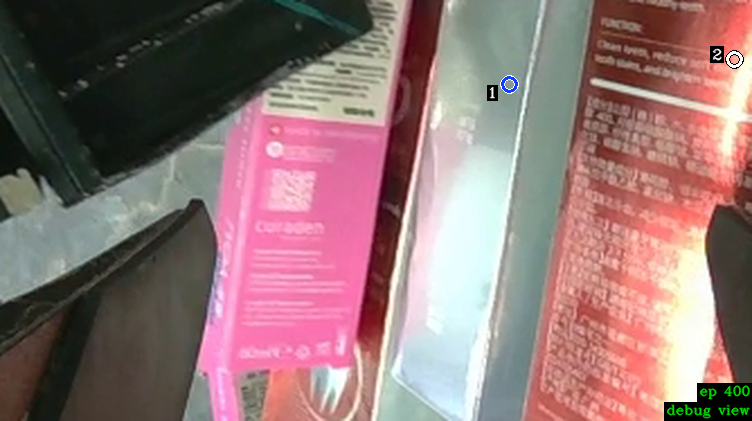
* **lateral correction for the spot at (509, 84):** Right
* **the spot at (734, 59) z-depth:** 0.18 metres
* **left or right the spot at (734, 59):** Right
